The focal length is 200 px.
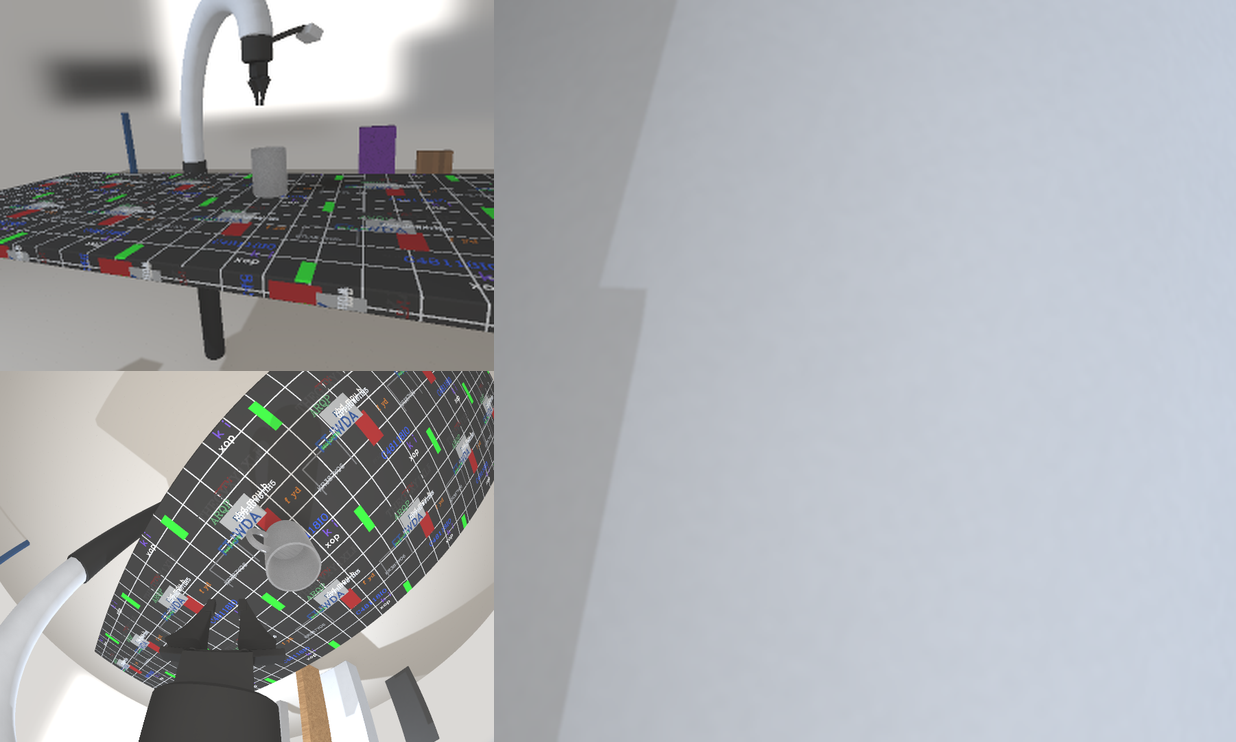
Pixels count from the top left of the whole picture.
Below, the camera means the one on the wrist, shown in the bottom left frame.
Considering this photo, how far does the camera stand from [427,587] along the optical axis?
1358 mm

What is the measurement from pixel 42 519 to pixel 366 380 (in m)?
2.48

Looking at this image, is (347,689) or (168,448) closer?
(168,448)

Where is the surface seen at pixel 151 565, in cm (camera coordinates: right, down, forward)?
(-20.6, 1.8, 39.8)

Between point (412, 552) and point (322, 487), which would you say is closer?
point (322, 487)

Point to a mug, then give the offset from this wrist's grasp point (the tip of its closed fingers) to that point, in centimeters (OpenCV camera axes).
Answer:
[290, 559], offset (9.8, -3.6, 18.8)

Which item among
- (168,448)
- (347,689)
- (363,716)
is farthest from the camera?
(347,689)

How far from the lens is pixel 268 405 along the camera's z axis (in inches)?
10.05

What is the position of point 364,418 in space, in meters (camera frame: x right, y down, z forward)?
(0.203, -0.238, 0.247)

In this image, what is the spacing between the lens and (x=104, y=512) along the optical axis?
120.0 cm

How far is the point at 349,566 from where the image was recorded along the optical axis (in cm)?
37.6

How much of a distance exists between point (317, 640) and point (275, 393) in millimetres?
554

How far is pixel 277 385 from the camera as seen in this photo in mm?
238

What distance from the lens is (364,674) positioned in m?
2.00

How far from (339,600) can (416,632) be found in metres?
2.30

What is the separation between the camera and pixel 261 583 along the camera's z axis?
1.325 feet

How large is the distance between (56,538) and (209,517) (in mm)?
2041

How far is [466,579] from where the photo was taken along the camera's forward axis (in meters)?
1.30
